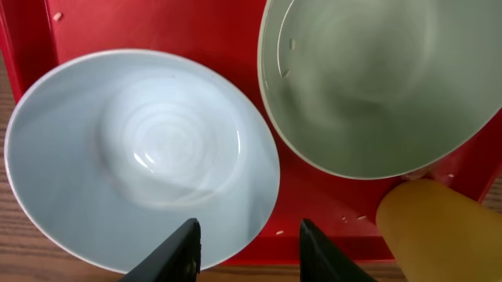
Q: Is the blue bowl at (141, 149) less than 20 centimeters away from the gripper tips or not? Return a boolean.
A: true
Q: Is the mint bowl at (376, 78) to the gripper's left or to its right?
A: right
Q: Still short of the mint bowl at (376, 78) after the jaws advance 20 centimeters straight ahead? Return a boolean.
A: false
